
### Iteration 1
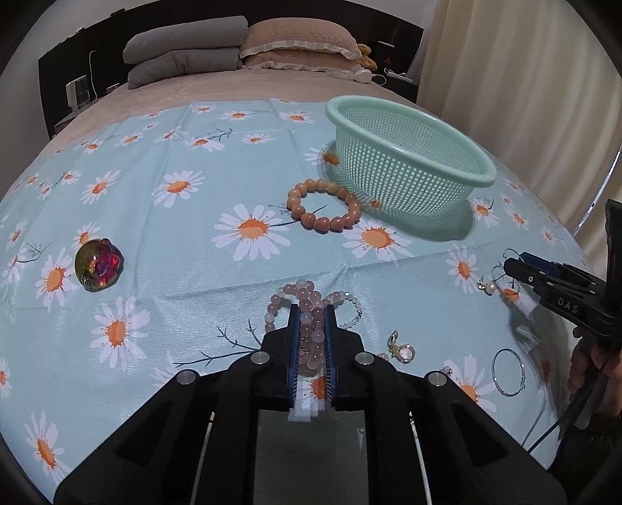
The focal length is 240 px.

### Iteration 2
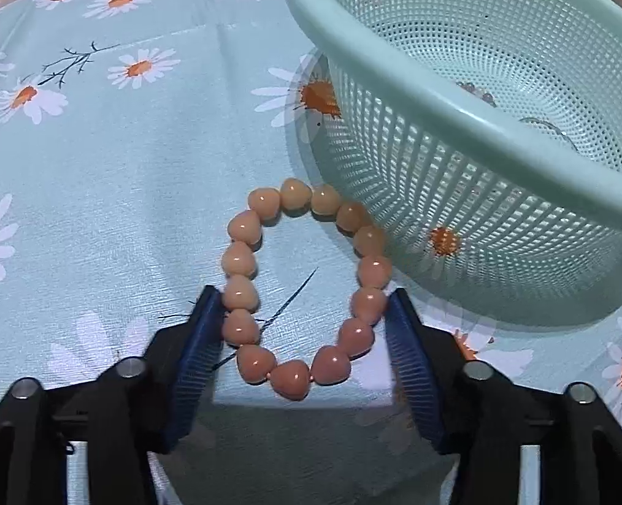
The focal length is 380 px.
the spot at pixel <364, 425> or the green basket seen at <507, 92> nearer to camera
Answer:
the spot at pixel <364, 425>
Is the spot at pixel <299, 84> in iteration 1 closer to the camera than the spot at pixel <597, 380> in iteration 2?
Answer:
no
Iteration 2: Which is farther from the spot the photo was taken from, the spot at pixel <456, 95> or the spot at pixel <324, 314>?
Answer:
the spot at pixel <324, 314>
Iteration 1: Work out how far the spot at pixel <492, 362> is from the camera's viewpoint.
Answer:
roughly 13.5 centimetres
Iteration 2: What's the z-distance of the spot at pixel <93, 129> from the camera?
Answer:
roughly 14.8 centimetres
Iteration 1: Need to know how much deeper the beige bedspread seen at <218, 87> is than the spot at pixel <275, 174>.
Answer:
roughly 30.3 centimetres
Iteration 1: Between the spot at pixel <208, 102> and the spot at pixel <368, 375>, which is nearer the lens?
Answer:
the spot at pixel <368, 375>
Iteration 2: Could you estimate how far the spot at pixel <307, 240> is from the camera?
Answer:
roughly 13.6 centimetres
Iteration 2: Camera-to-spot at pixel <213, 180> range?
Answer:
roughly 14.2 centimetres
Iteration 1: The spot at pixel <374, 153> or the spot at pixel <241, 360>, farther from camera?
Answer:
the spot at pixel <374, 153>
